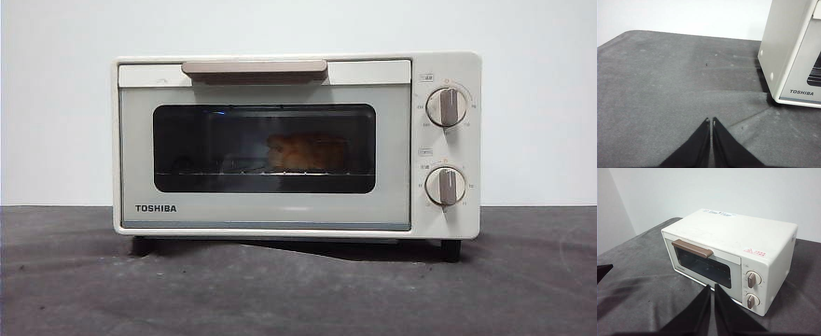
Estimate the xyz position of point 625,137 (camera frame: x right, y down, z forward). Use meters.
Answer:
(-0.123, 0.077, 0.230)

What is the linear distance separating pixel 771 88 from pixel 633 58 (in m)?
0.372

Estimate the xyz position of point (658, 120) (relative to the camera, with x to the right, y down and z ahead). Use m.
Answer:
(-0.087, 0.059, 0.261)

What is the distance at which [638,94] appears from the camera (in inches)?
12.30

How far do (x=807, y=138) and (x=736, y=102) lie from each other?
12.9 cm

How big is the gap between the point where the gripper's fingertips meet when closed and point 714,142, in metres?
0.027

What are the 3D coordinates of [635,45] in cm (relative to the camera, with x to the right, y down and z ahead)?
(-25.1, -12.6, 52.5)

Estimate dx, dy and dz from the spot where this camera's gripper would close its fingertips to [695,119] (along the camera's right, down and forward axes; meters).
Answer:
(-0.029, 0.031, 0.145)

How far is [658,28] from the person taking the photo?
66.5cm

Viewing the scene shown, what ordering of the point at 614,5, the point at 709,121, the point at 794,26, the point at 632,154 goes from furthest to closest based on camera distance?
the point at 614,5, the point at 794,26, the point at 632,154, the point at 709,121

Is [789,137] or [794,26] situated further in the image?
[789,137]

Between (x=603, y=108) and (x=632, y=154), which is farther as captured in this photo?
(x=603, y=108)

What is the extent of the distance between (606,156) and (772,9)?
15.59 inches

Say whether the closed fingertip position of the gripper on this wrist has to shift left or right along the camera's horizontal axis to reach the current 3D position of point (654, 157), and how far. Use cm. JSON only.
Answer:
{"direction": "left", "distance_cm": 7.5}

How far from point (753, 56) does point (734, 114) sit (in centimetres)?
29.9

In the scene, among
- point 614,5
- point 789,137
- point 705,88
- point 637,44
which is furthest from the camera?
point 614,5

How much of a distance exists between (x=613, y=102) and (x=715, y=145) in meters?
0.264

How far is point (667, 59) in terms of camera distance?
18.04 inches

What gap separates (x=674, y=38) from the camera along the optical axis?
0.620m

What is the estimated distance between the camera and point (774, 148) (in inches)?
9.06

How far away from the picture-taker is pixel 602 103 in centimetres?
28.5

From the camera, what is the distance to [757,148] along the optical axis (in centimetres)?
23.0

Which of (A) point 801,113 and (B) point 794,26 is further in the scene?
(A) point 801,113

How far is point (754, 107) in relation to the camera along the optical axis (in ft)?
1.003

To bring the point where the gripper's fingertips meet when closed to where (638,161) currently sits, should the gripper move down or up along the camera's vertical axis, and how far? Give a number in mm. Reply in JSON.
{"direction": "down", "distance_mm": 68}

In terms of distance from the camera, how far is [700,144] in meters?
0.082
